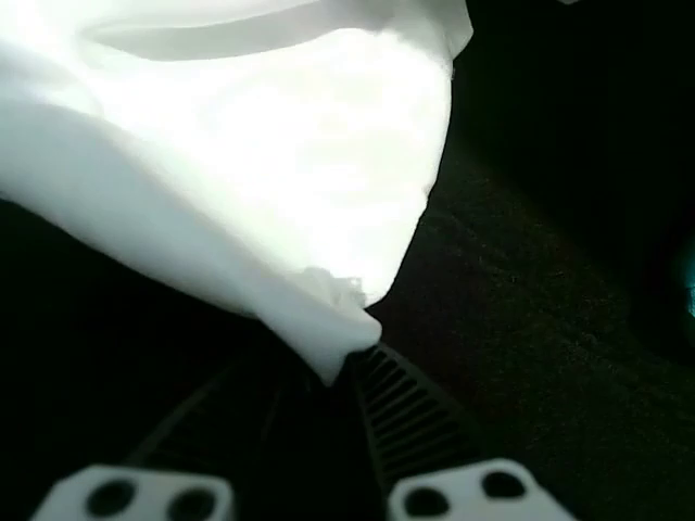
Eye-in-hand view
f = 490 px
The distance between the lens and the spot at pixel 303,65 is seventeen centimetres.
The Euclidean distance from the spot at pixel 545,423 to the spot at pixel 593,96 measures fifteen centimetres.
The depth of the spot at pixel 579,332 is twenty-three centimetres.
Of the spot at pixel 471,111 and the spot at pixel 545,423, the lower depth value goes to the spot at pixel 471,111.
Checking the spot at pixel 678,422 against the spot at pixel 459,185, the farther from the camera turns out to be the spot at pixel 678,422.
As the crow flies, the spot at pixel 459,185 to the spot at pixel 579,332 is nine centimetres.
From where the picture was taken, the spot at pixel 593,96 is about nineteen centimetres away.
